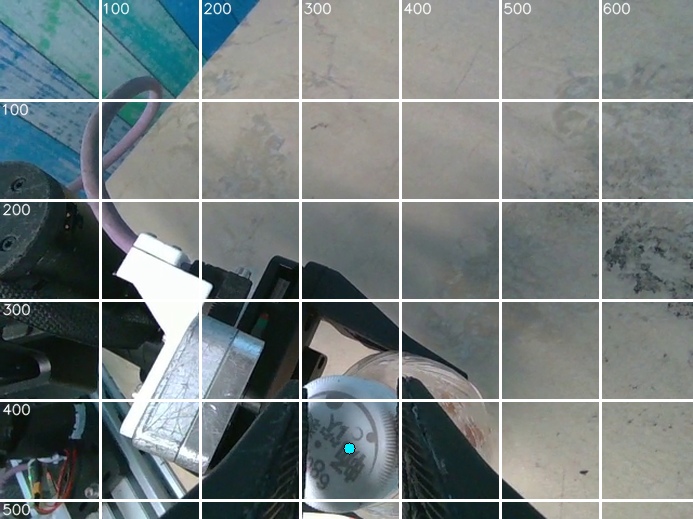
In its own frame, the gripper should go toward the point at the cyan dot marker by 0.001 metres to the left and 0.011 metres down.
